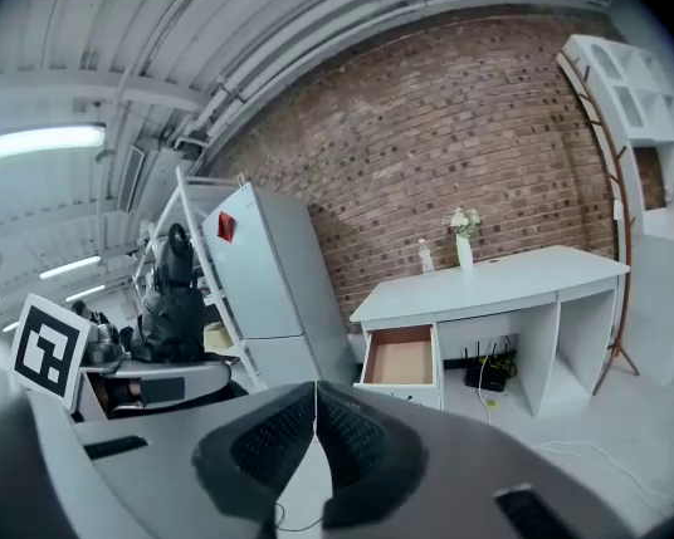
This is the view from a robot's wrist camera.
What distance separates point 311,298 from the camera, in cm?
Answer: 109.4 centimeters.
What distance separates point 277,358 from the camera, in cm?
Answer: 103.0 centimeters.
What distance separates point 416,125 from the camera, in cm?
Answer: 99.0 centimeters.
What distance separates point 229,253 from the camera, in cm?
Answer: 97.8 centimeters.
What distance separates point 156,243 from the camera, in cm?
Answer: 136.5 centimeters.
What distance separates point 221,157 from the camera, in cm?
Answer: 161.0 centimeters.
